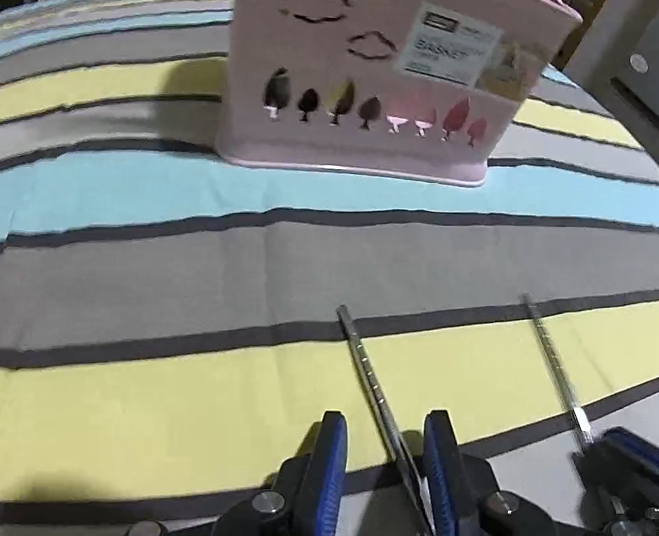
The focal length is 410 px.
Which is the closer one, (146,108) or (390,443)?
(390,443)

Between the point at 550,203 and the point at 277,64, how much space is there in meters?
0.168

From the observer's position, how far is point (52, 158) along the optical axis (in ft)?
0.543

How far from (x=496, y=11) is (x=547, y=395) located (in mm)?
157

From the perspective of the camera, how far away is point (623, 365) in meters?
0.157

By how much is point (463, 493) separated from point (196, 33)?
32.1 cm

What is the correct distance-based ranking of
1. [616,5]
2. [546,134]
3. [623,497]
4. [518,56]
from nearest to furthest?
[623,497] < [518,56] < [546,134] < [616,5]

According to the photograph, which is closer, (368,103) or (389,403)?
(389,403)

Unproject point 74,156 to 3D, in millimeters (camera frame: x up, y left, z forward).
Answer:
(57, 125, 168)

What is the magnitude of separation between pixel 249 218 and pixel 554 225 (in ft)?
0.526

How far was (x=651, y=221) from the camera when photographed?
23.5 cm

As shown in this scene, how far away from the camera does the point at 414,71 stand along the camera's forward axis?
0.158m

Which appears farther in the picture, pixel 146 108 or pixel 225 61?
pixel 225 61

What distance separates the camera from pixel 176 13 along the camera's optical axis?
0.290 m

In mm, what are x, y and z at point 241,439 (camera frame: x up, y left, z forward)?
(-50, 28, 114)

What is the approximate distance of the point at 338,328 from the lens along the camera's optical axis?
143mm

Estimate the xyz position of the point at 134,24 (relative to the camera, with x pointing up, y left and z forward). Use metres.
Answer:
(0.201, 0.164, 0.266)

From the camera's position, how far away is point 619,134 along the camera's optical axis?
31.6 centimetres

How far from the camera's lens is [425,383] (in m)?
0.136

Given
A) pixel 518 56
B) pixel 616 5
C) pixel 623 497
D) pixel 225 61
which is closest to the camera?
pixel 623 497

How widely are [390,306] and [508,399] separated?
0.188 ft

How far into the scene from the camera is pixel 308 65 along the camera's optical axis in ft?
0.506
